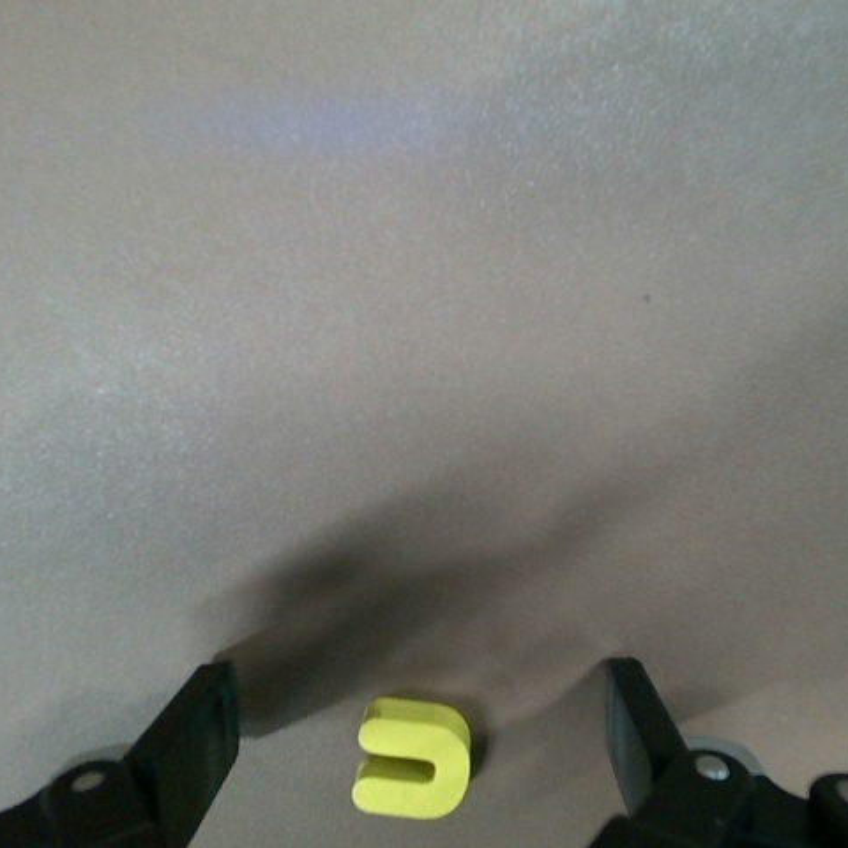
Input: Determine whether the yellow letter is within 0.04 m of the end-effector fingertips.
[A] No
[B] Yes
Output: B
